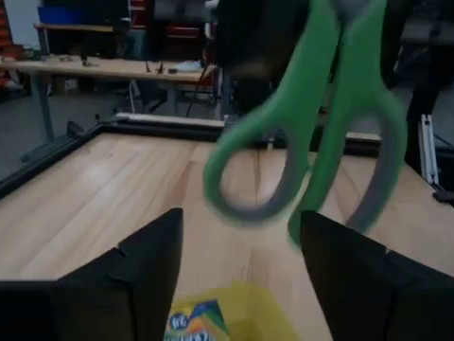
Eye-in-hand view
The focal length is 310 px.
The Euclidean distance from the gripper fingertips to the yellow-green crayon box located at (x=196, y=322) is 171 mm.
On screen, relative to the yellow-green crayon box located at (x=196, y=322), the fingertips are higher.
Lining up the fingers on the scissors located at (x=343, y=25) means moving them 31 mm right and 67 mm up.
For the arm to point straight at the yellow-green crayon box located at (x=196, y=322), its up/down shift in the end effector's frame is 141 mm down.
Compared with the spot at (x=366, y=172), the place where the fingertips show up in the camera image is lower.
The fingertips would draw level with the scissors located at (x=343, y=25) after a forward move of 14 mm.
